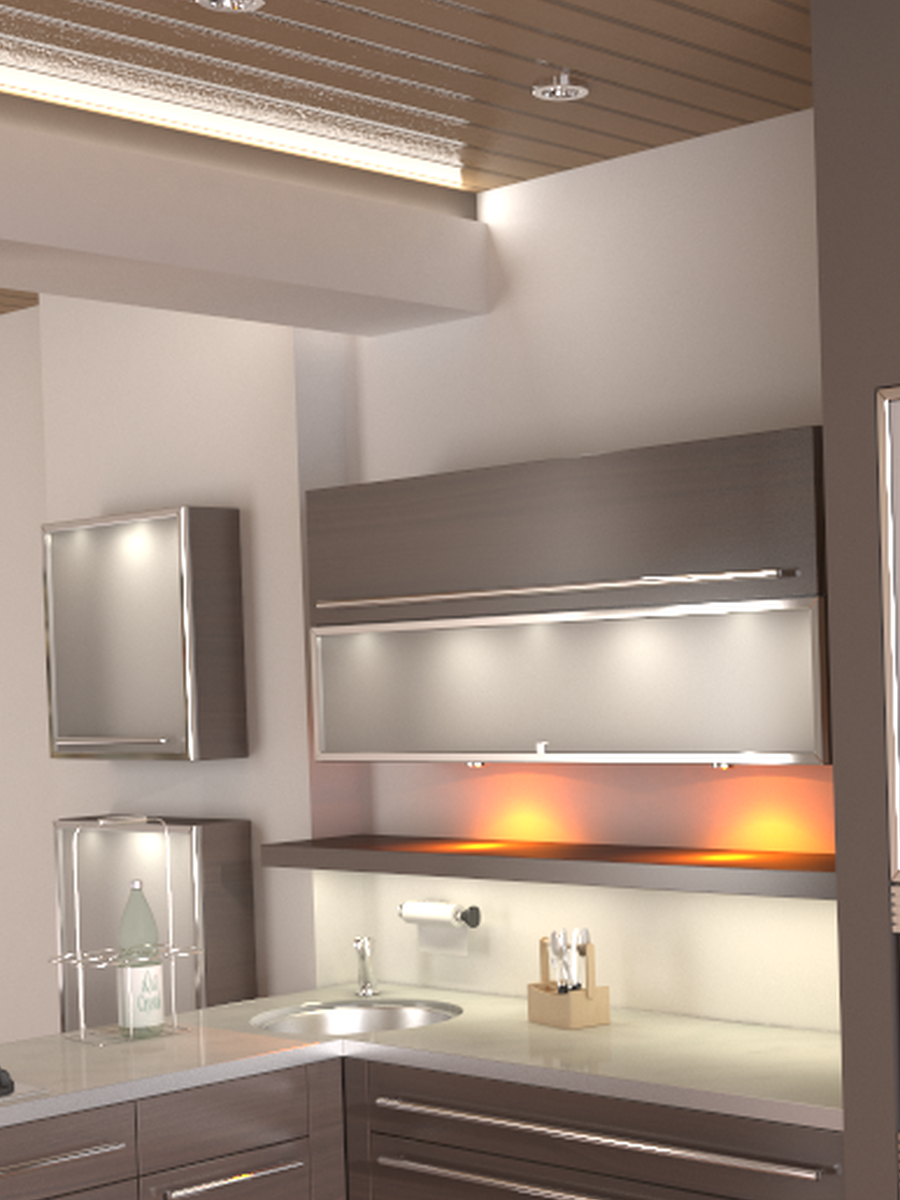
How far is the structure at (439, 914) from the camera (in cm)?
468.7
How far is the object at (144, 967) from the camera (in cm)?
424.5
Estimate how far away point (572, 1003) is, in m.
4.209
